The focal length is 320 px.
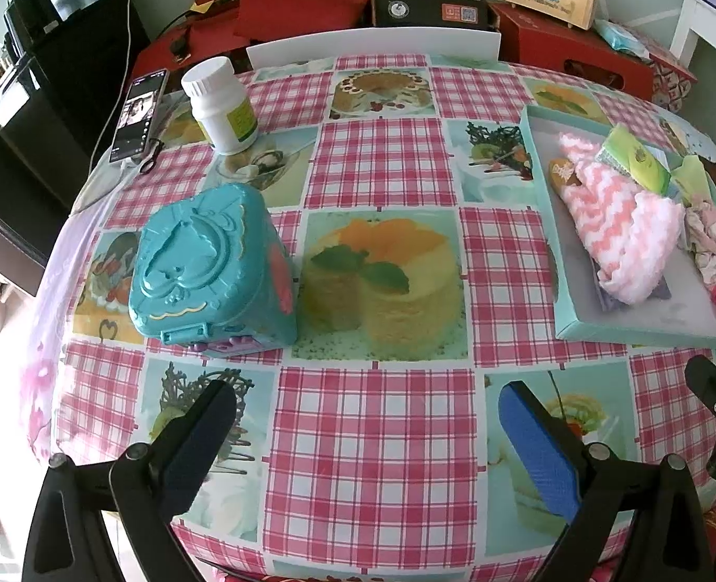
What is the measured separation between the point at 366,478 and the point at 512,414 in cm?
10.5

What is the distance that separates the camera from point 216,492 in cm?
16.3

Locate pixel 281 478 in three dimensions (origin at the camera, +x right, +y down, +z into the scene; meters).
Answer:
(-0.047, 0.113, 0.166)

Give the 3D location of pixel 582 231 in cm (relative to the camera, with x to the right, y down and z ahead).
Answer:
(15.8, -4.2, 18.4)

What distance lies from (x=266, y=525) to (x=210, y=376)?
0.109m

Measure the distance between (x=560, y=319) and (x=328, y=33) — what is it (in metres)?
0.494

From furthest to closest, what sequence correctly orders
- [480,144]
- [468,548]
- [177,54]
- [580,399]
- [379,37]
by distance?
[177,54]
[379,37]
[480,144]
[580,399]
[468,548]

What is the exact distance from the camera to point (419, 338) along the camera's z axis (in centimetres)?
19.9

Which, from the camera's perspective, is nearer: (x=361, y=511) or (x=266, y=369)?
(x=361, y=511)

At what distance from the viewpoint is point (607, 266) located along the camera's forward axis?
0.162 m

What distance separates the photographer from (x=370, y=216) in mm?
243

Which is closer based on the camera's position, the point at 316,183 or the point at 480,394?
the point at 480,394

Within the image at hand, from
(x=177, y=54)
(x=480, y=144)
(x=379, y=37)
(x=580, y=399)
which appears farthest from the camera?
(x=177, y=54)

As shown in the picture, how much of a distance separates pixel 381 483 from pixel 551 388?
0.394 ft

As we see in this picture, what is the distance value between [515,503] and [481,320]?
119mm

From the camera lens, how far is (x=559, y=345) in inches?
7.15

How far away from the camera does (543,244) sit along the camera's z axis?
215 mm

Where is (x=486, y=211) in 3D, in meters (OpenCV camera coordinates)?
(0.101, -0.062, 0.233)

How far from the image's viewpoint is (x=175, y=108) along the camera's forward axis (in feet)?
1.251

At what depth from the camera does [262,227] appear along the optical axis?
0.510 feet

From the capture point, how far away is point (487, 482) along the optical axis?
0.494 ft

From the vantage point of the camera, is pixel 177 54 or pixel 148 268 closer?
pixel 148 268

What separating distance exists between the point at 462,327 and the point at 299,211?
155 mm
